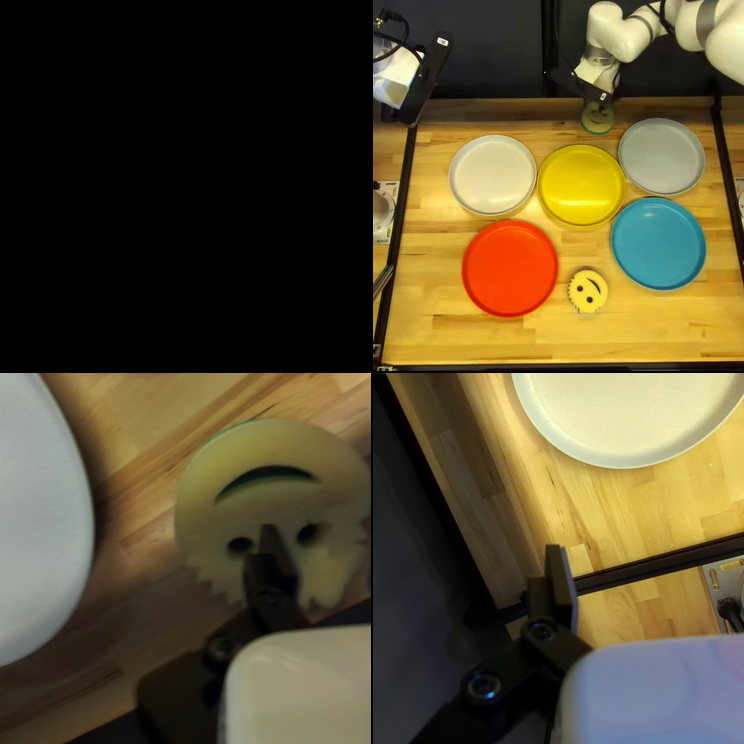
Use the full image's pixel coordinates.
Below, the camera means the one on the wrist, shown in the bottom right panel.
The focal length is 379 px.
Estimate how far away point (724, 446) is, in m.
0.418
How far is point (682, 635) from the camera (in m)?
0.521
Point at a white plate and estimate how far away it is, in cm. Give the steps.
Position in the image: (630, 410)
Edge pixels: (527, 414), (730, 414)
Apparent span = 730 - 527 = 203 px
Actual span ≈ 21.4 cm
Distance = focal length × actual span / apparent span = 379 × 21.4 / 203 = 40.0 cm
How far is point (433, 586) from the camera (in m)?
0.578
